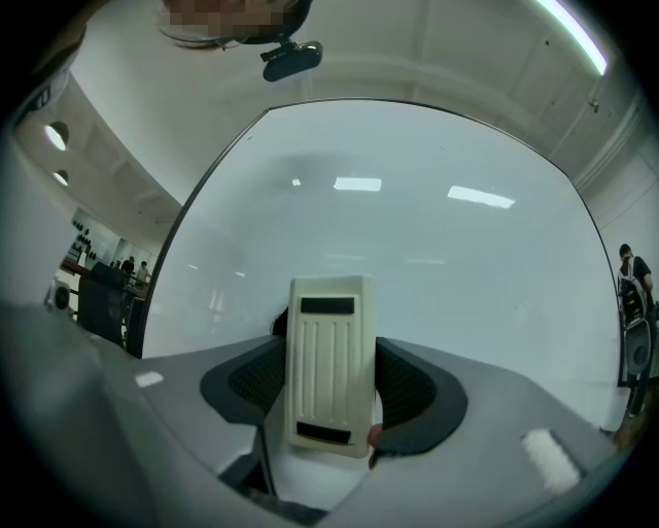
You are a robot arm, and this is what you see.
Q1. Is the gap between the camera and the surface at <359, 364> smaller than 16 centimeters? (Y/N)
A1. Y

